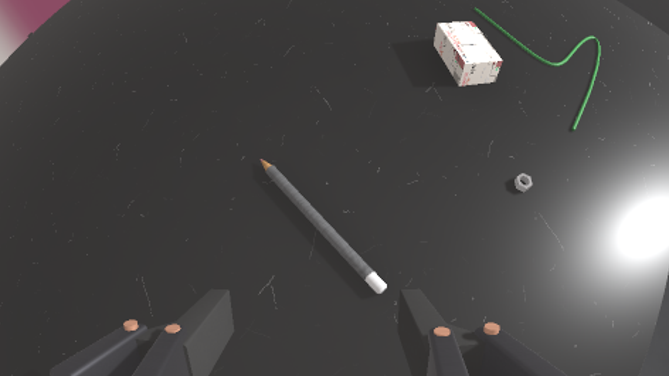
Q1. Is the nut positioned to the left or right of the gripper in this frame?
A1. Right!

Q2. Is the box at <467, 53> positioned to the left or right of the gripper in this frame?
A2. Right!

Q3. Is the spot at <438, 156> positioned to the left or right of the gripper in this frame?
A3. Right!

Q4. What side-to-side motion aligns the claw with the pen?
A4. For the pen: 1 millimetre to the right.

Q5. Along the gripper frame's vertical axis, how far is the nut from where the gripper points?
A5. Roughly 44 millimetres up.

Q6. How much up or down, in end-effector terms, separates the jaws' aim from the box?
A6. A correction of 160 millimetres up.

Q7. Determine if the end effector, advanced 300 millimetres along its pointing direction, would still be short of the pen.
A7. no

